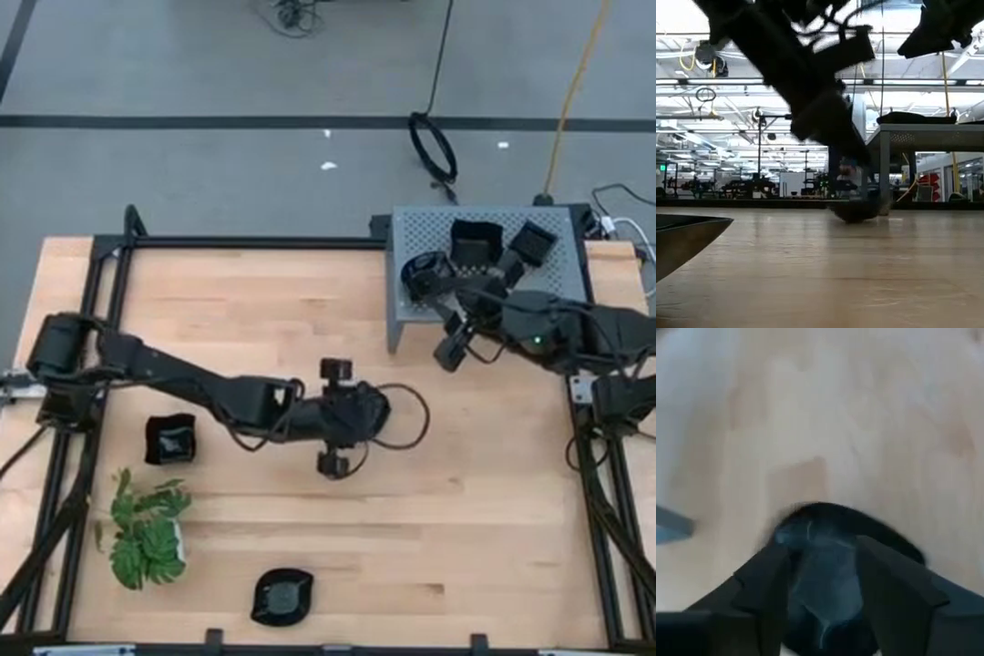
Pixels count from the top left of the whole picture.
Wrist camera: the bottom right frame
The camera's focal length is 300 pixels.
Quick sanity check: is the mini shaped plate located at (834, 567) closer than 9 centimeters to the end effector tips?
Answer:
yes
